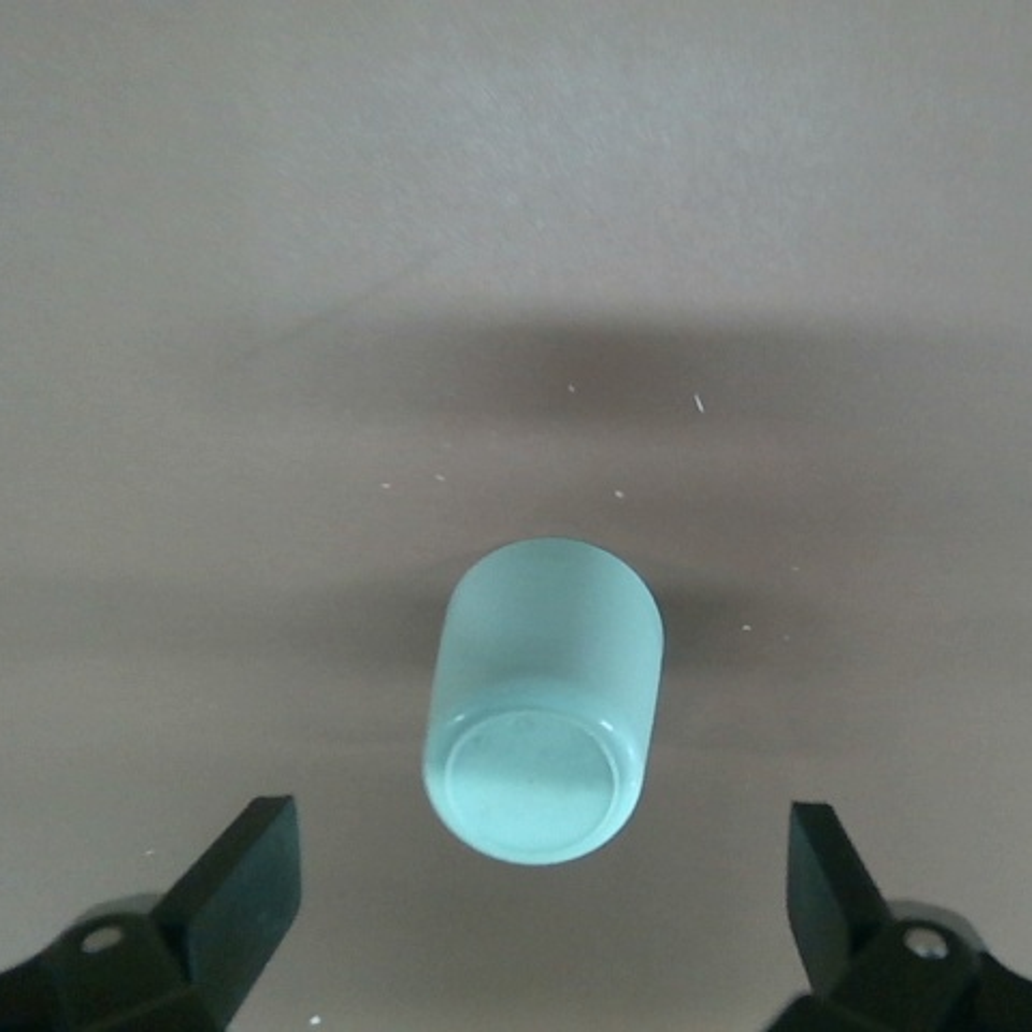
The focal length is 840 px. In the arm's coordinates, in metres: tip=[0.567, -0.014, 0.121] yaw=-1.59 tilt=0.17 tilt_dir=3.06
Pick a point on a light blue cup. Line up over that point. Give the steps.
Light blue cup: at (551, 643)
Going straight down, the gripper lands at: (562, 718)
Error right in the image ≈ -0.003 m
Error up in the image ≈ 0.008 m
Image right, in the arm's axes = (cos(yaw), sin(yaw)) = (cos(-1.59), sin(-1.59)) = (-0.019, -1.000)
Image up, in the arm's axes = (-sin(yaw), cos(yaw)) = (1.000, -0.019)
Move = error right × image right + error up × image up = -0.003 × (-0.019, -1.000) + 0.008 × (1.000, -0.019) = (0.008, 0.003) m
New position = tip + move = (0.567, -0.014) + (0.008, 0.003) = (0.575, -0.011) m
Length of the move = √(0.008² + 0.003²) = 0.009 m
Lined up before the move (within 0.02 m)? 0.009 < 0.02, so yes
